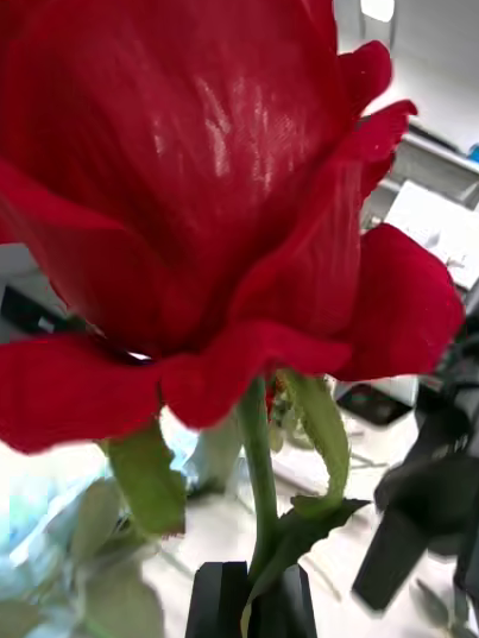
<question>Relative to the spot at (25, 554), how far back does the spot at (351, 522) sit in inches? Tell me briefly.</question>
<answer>By about 14 inches.</answer>
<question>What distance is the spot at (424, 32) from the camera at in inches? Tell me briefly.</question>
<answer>Around 171 inches.</answer>
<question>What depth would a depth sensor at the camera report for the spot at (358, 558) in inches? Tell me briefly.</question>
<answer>That's 24 inches.</answer>
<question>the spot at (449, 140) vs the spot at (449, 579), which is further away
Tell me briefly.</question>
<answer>The spot at (449, 140) is deeper.</answer>
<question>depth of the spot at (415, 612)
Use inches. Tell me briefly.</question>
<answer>Estimated at 22 inches.</answer>
